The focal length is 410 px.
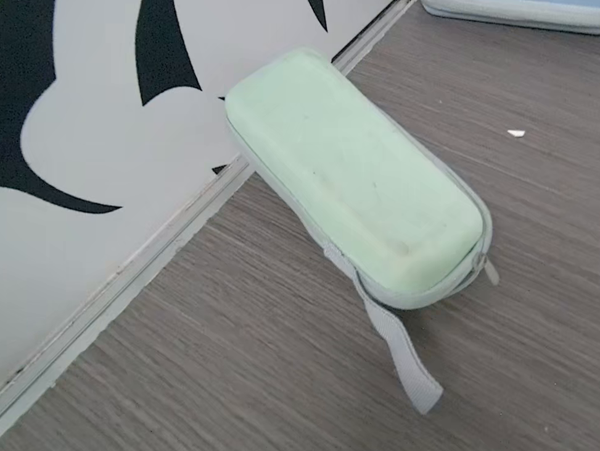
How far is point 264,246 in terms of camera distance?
25.9 centimetres

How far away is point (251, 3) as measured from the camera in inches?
13.52

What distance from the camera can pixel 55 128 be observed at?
266mm

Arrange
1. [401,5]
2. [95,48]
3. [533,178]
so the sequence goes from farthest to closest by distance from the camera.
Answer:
[401,5]
[95,48]
[533,178]

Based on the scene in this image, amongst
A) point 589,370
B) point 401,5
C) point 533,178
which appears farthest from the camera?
point 401,5

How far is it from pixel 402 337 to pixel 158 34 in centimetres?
23.6

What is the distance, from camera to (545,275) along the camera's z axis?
0.679 feet

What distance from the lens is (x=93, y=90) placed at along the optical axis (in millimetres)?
277

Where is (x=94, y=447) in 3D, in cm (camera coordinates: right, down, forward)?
(-9.3, 9.7, 20.8)

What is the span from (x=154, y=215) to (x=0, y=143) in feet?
0.333

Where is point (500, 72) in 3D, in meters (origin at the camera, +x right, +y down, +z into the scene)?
(0.160, -0.113, 0.314)

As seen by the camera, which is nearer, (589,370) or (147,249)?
(589,370)

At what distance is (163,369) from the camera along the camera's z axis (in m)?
0.224

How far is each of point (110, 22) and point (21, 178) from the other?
0.309 ft

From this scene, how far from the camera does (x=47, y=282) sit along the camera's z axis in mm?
286

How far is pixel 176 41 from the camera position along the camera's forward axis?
0.307 metres

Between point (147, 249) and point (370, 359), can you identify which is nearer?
point (370, 359)

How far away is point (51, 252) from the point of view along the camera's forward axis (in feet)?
0.929

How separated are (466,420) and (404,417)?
2.9 cm

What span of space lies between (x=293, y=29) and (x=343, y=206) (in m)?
0.231

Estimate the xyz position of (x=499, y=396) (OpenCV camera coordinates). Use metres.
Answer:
(0.095, 0.076, 0.176)

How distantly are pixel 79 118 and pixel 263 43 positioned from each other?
0.504ft
